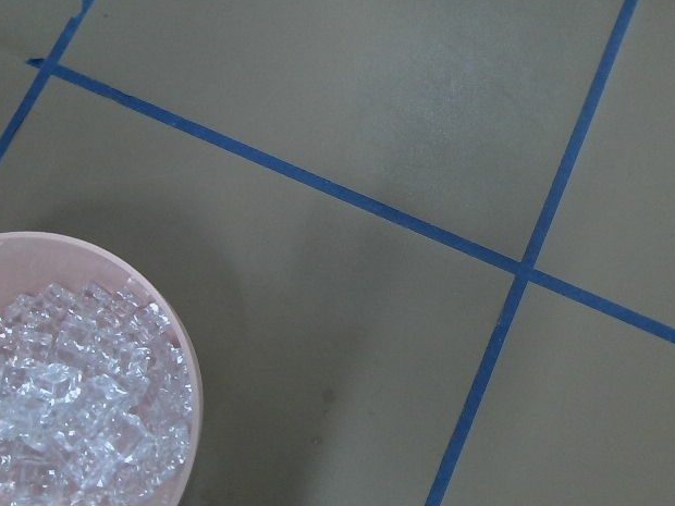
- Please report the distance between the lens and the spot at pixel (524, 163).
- around 38.4 centimeters
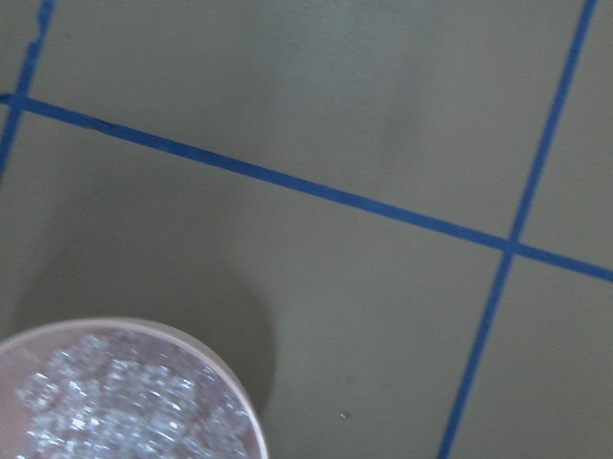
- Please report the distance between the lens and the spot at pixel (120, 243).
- around 33.8 centimeters
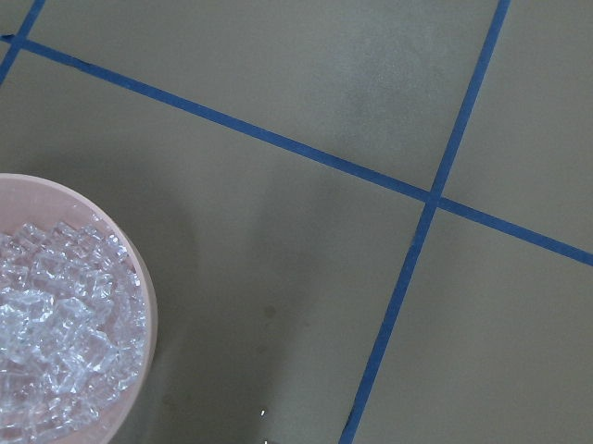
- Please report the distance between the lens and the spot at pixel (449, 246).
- around 36.5 centimeters
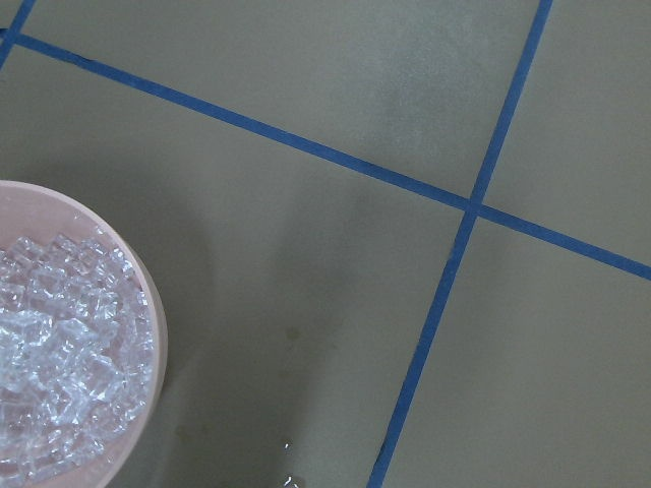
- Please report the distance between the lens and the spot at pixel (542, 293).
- around 35.7 centimeters
